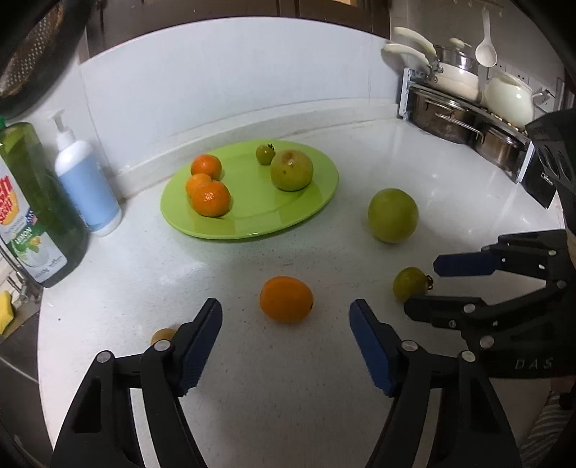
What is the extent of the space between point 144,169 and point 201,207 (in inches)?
6.99

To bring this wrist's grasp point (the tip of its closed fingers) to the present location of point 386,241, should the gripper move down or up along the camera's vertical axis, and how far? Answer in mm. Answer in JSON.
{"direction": "up", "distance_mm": 38}

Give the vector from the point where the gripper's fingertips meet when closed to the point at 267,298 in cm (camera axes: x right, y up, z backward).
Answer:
(-1.1, 0.1, -0.8)

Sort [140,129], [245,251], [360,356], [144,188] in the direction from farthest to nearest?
1. [144,188]
2. [140,129]
3. [245,251]
4. [360,356]

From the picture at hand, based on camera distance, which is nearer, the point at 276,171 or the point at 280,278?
the point at 280,278

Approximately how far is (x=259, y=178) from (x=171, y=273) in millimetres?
161

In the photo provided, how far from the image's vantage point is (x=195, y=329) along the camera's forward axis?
3.17 inches

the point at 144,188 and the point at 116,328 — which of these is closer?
the point at 116,328

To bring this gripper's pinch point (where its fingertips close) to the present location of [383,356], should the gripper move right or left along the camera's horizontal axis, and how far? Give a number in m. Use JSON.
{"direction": "right", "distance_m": 0.037}

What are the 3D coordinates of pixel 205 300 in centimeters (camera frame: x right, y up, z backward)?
(-6.4, -4.5, -16.6)

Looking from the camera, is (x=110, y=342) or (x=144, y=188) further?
(x=144, y=188)

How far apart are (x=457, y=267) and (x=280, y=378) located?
0.502ft

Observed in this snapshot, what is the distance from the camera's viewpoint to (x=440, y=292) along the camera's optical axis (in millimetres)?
154

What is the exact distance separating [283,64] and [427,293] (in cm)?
41.0

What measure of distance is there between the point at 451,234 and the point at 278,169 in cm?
20.9

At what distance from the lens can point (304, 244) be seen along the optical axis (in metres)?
0.201

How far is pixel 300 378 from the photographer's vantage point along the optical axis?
0.402 ft

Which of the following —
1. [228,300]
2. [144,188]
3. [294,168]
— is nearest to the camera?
[228,300]

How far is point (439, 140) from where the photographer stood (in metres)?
0.422

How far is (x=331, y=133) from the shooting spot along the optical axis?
0.402 m

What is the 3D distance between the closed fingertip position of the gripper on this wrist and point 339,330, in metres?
0.048

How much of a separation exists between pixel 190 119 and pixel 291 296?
31.8cm

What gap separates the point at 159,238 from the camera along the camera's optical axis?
0.219 metres

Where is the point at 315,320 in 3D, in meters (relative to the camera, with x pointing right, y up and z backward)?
(0.021, -0.055, -0.151)

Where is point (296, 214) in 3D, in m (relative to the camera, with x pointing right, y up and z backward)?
(0.010, 0.028, -0.204)

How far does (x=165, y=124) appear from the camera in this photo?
269 mm

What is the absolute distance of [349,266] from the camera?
7.12 inches
